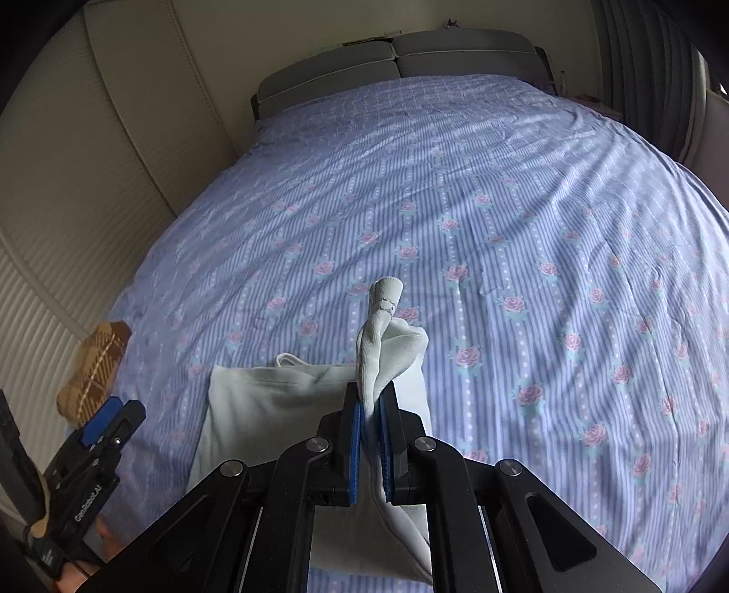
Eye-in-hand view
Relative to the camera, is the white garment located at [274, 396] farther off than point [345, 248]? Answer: No.
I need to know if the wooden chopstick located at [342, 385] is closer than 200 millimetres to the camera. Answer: Wooden chopstick not visible.
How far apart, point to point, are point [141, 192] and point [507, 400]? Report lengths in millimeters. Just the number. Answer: 1759
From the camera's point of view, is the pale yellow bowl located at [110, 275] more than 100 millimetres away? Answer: No pale yellow bowl in view.
